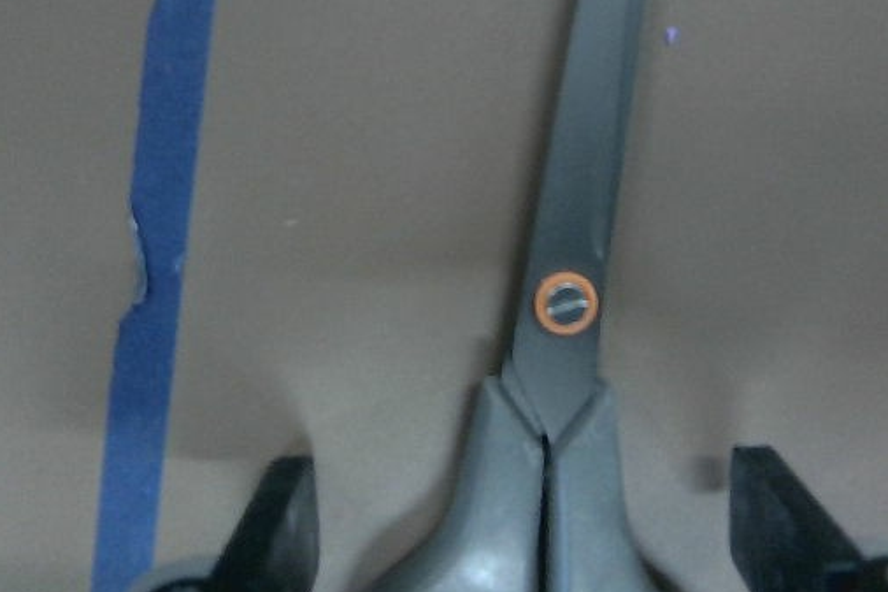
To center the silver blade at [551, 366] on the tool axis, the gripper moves 0.4 cm right and 2.9 cm up.
